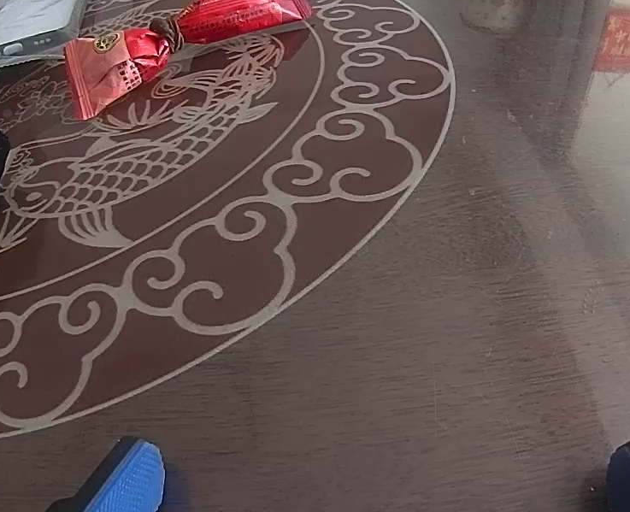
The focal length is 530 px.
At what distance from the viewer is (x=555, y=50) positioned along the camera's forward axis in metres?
0.23

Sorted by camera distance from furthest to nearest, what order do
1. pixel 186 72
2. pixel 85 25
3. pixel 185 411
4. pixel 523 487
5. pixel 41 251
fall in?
pixel 85 25, pixel 186 72, pixel 41 251, pixel 185 411, pixel 523 487

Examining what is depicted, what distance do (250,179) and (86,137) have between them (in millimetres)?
88

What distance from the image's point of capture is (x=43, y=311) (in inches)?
6.00

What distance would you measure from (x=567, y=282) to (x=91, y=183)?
0.560ft

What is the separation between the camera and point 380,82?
21.2 centimetres

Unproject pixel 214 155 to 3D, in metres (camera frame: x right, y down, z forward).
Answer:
(-0.037, -0.037, 0.190)

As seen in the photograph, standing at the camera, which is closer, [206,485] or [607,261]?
[206,485]

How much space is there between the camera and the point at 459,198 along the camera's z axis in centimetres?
16.5

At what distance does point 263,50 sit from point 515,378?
191 mm

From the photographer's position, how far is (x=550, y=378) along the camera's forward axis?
4.77 inches

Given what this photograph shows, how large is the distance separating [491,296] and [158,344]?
0.09 metres

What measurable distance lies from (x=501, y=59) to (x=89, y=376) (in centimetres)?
21.2

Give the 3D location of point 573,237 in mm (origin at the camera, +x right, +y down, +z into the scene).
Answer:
(80, -7, 150)

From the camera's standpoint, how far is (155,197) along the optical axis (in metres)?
0.18

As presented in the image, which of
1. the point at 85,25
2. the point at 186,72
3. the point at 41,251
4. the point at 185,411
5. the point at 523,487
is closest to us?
the point at 523,487

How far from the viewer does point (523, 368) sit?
4.88 inches

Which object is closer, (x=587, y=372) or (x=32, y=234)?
(x=587, y=372)

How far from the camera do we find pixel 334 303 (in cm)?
14.3

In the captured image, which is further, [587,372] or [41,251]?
[41,251]

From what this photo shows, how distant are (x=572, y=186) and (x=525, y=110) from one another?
0.05 metres

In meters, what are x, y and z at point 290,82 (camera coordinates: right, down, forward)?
(-0.012, -0.074, 0.218)

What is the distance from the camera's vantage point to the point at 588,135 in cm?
18.2
